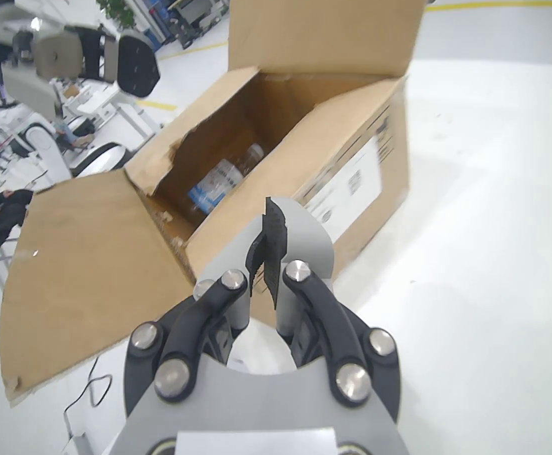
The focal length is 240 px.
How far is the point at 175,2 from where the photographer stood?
3.910 metres

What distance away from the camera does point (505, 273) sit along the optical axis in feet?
0.694

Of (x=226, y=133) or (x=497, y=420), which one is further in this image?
(x=226, y=133)

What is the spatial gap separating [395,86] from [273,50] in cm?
16.3

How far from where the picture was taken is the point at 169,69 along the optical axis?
12.561ft

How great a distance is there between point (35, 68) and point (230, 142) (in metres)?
0.259

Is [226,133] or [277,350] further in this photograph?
[226,133]

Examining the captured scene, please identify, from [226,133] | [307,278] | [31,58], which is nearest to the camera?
[307,278]

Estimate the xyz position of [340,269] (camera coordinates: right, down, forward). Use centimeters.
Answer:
(7.0, 4.7, 27.1)

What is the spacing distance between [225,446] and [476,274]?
0.262m

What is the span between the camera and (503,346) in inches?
7.32

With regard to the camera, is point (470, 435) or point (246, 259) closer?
point (246, 259)

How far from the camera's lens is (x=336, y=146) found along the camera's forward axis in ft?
0.598

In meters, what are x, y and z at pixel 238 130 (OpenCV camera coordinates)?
(-0.065, -0.163, 0.393)

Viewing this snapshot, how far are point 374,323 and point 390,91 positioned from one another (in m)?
0.208

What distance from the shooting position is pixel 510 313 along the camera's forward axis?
0.195m

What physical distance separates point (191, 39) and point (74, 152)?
303.0 centimetres

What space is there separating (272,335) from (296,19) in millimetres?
344

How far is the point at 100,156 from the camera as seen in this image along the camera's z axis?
188.5cm

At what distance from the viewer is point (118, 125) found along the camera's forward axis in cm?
326.6

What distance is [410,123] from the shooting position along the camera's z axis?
0.355 meters

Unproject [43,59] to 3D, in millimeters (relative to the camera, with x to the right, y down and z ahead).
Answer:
(-200, -143, 175)

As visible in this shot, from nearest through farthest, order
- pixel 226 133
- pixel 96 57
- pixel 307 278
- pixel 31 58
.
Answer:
pixel 307 278 < pixel 31 58 < pixel 96 57 < pixel 226 133
